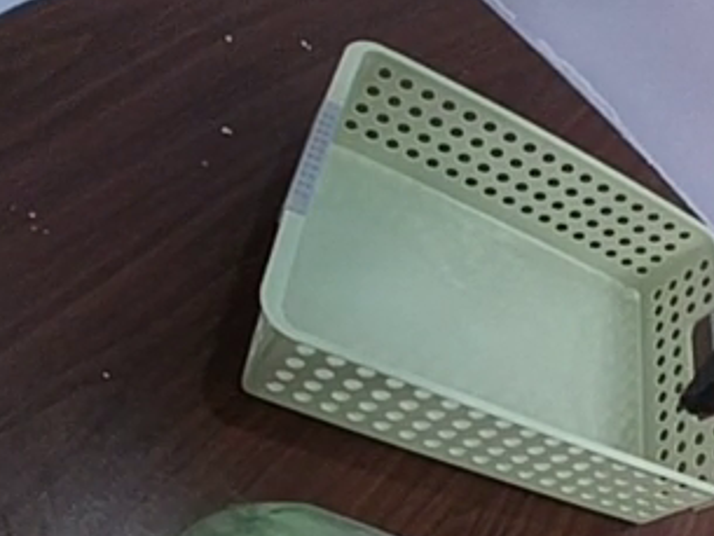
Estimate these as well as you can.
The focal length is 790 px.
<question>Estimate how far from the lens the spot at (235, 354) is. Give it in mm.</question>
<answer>About 412 millimetres.</answer>
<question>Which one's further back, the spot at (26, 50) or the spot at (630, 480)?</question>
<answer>The spot at (26, 50).</answer>
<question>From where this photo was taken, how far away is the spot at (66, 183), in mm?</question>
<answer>About 426 millimetres.</answer>
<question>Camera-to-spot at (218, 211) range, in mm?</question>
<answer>About 457 millimetres.</answer>
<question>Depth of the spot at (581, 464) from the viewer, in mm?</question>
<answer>About 389 millimetres.</answer>
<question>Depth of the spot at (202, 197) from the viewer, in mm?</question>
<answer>About 457 millimetres.</answer>
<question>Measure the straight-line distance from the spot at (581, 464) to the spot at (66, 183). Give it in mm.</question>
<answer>About 321 millimetres.</answer>
